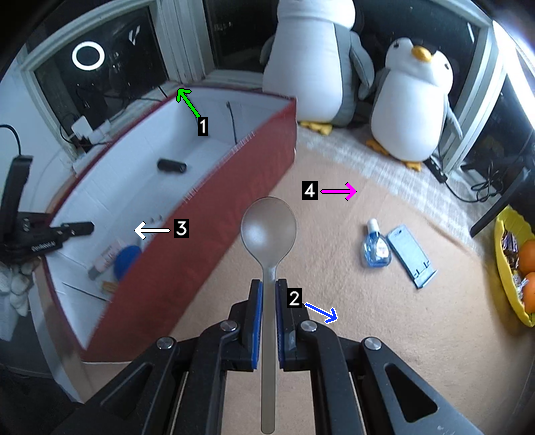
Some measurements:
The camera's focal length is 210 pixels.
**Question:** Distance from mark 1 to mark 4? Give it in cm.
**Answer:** Estimated: 29.8 centimeters.

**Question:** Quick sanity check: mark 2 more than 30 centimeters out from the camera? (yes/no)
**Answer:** no

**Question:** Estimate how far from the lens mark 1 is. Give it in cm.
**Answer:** Approximately 23.8 centimeters.

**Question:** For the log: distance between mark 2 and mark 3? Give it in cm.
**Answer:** My estimate is 26.9 centimeters.

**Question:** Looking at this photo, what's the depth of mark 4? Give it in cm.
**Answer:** Depth: 25.5 centimeters.

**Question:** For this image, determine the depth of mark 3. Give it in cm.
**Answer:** Roughly 24.2 centimeters.

